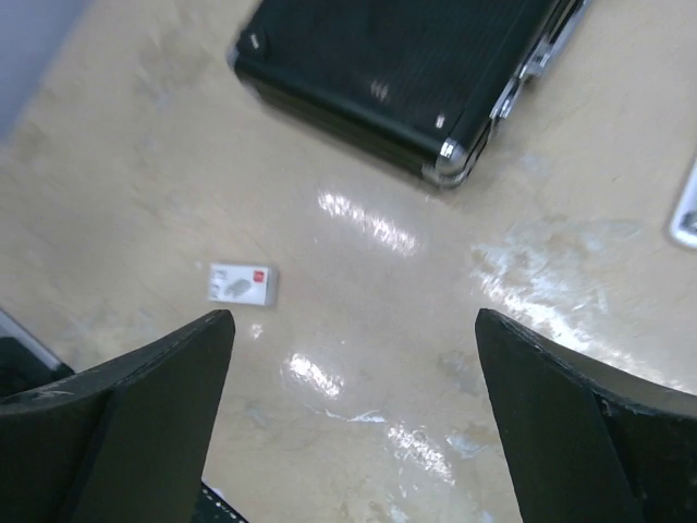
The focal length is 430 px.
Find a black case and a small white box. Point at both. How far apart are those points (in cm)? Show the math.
Black case: at (415, 81), depth: about 28.2 cm
Small white box: at (233, 283), depth: about 34.0 cm
Difference in the image plane: about 19.3 cm
Depth difference = 34.0 - 28.2 = 5.8 cm
Distance = sqrt(difference in the image plane^2 + depth difference^2) = sqrt(19.3^2 + 5.8^2) = 20.2 cm
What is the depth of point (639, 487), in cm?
6.6
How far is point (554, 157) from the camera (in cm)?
31.3
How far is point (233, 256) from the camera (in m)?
0.362
